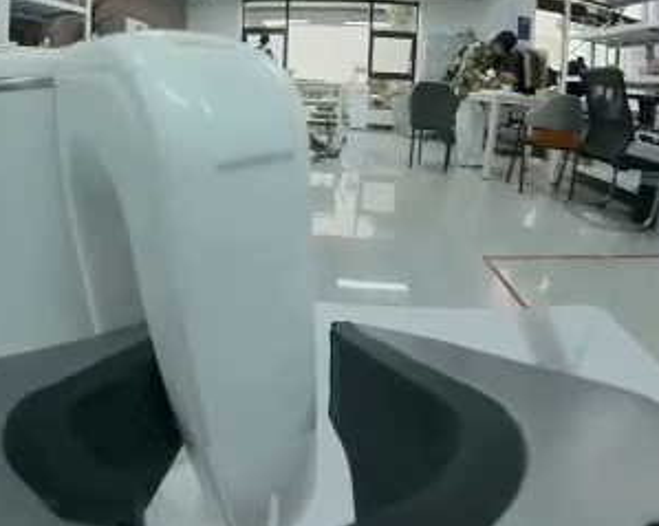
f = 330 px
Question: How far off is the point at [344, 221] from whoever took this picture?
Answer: ~6.5ft

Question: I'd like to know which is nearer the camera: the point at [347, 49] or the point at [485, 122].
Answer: The point at [485, 122]

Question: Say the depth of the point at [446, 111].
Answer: ~8.9ft

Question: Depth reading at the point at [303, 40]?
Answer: ~14.6ft

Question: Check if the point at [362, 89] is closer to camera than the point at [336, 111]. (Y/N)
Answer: N

